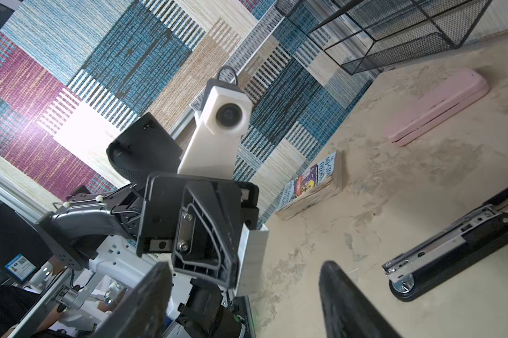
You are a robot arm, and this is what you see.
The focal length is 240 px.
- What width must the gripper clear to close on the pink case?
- 60 millimeters
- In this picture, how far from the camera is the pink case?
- 394 millimeters
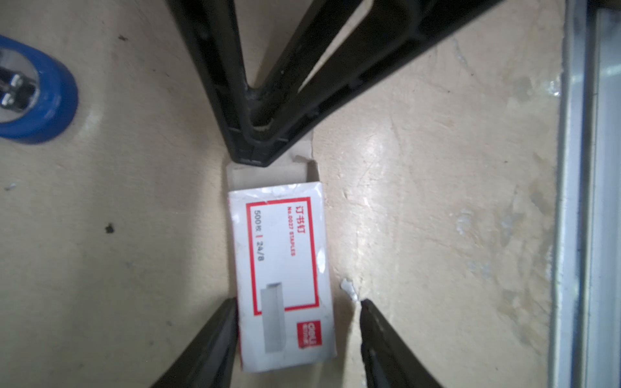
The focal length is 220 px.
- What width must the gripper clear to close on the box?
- 37 millimeters
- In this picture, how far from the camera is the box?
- 88 millimeters
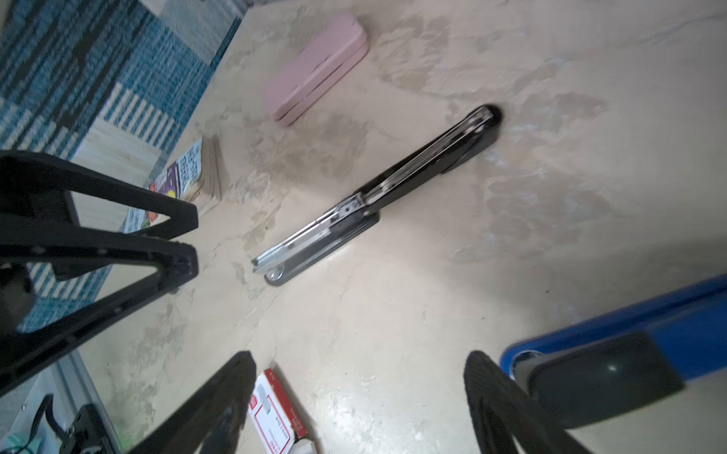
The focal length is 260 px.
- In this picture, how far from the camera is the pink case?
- 333 millimeters
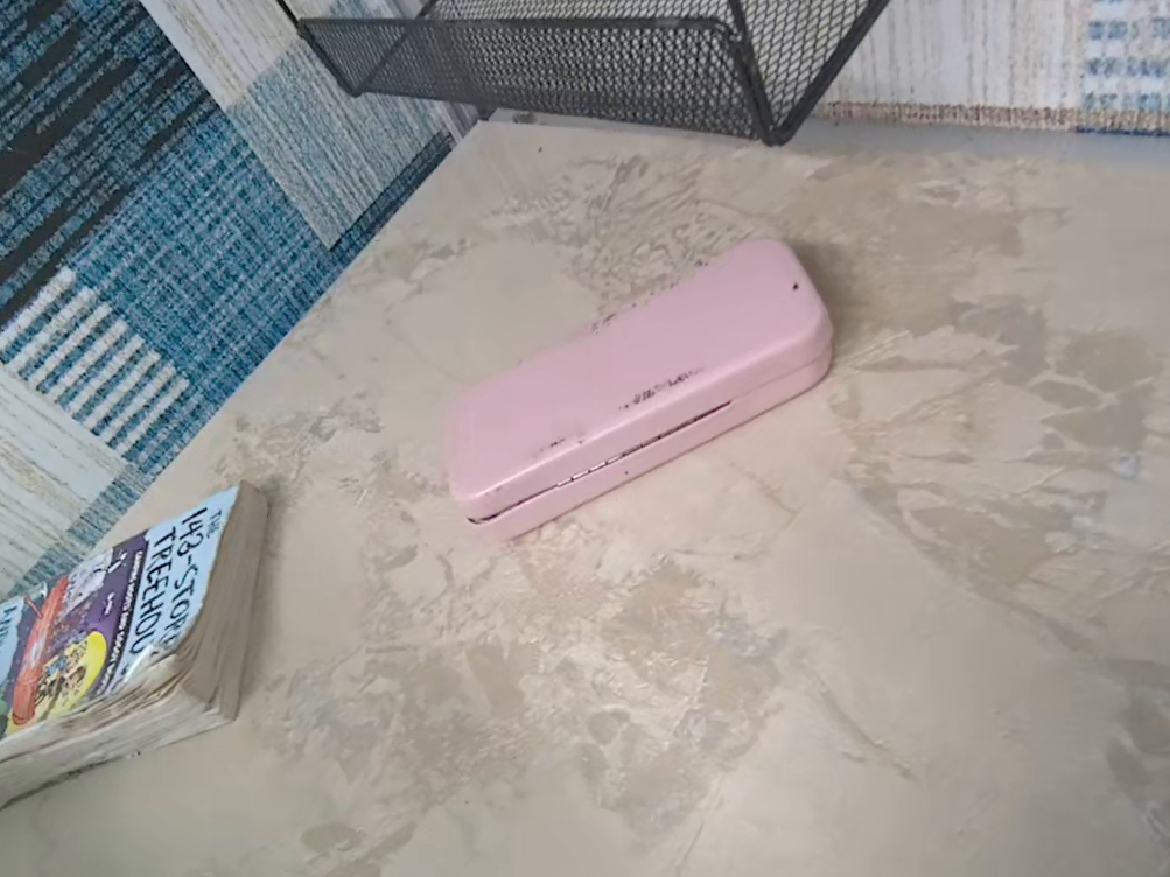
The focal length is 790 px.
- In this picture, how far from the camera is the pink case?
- 302 millimeters
